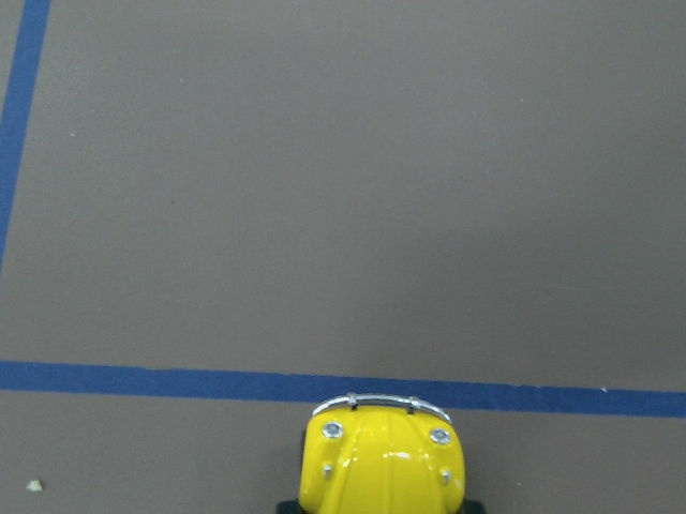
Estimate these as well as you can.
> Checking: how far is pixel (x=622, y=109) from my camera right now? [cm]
22.2
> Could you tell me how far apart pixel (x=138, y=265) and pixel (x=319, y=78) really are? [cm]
10.4
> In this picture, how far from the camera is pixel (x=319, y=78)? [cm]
20.7
